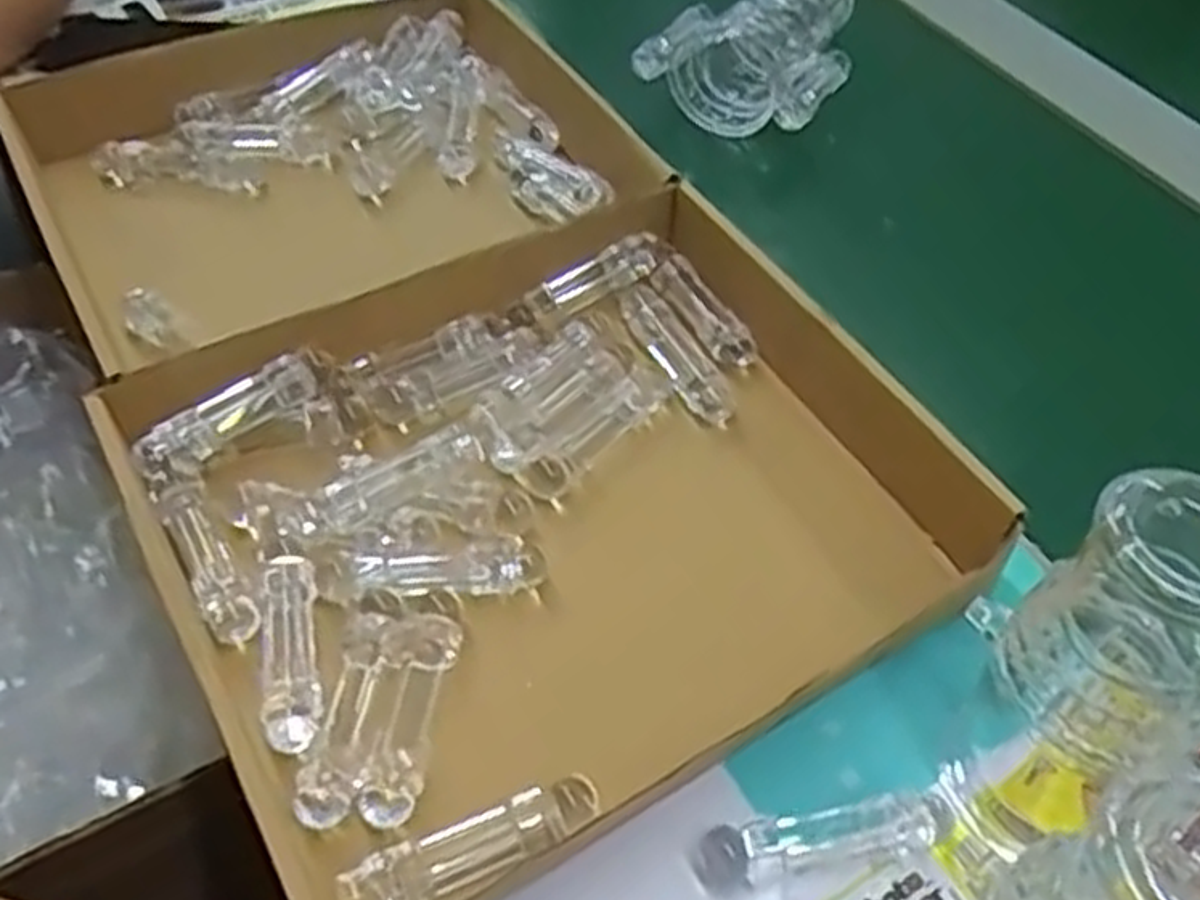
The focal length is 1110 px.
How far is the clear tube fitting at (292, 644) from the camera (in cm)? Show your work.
Opposite edges: (293, 555), (293, 757)
Actual size ≈ 8.1 cm
Size in the image = 757 - 555 = 202 px
Depth = focal length · actual size / size in the image = 1110 · 8.1 / 202 = 44.5 cm
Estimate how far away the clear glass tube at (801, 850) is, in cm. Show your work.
Opposite edges: (692, 868), (944, 804)
Actual size ≈ 9.8 cm
Size in the image = √((944 - 692)² + (868 - 804)²) = 260 px
Depth = focal length · actual size / size in the image = 1110 · 9.8 / 260 = 41.8 cm
